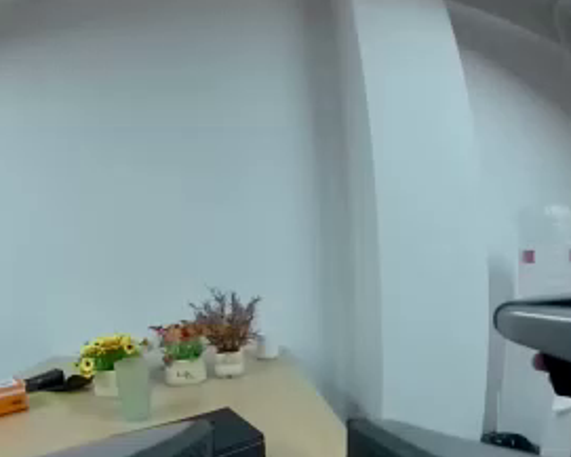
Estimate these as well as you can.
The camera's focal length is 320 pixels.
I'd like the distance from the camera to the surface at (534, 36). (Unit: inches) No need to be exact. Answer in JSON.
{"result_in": 74}

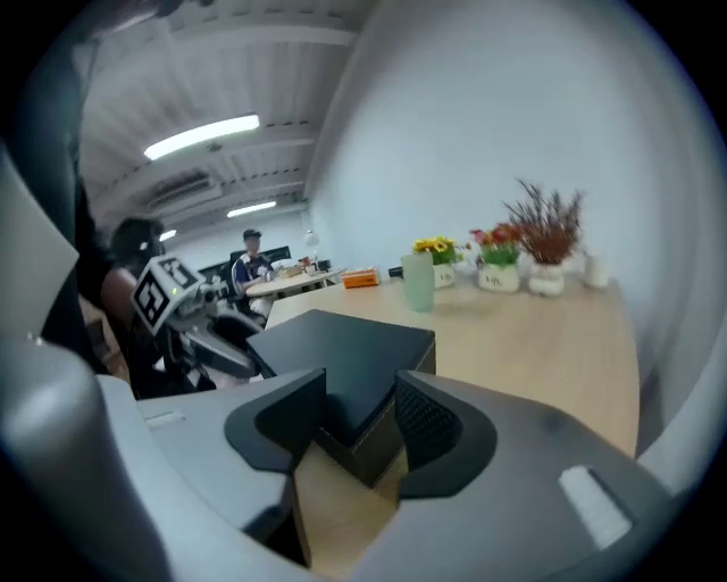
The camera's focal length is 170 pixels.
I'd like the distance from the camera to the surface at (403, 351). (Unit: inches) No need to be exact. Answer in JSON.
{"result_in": 6}

